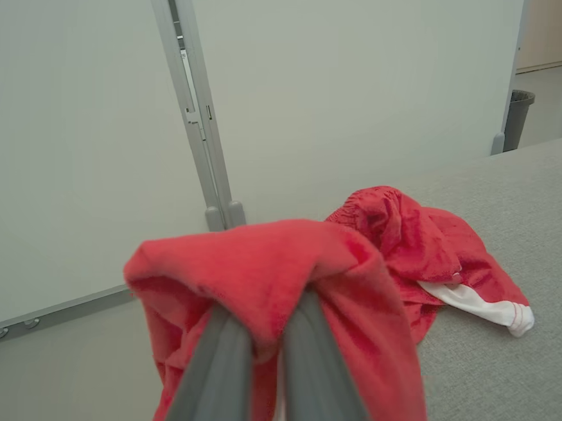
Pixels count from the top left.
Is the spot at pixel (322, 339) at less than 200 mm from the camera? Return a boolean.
True
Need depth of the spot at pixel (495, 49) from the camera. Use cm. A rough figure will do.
About 97 cm.
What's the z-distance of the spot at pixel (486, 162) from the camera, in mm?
About 585 mm.
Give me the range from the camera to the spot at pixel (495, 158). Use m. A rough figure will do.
About 0.60 m.
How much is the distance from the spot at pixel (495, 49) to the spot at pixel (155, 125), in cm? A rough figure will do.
About 101 cm.
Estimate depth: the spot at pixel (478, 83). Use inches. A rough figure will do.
About 39 in.
